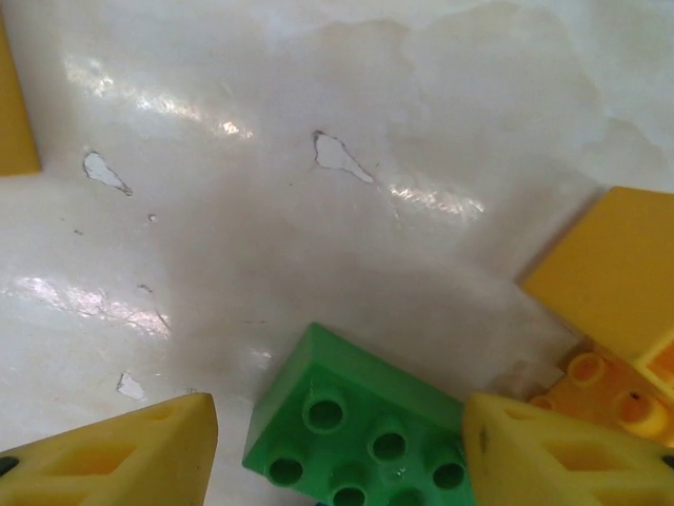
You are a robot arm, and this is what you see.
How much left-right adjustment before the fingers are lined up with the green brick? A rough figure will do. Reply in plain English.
Approximately 2 millimetres to the right.
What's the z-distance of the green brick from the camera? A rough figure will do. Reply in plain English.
About 92 millimetres.
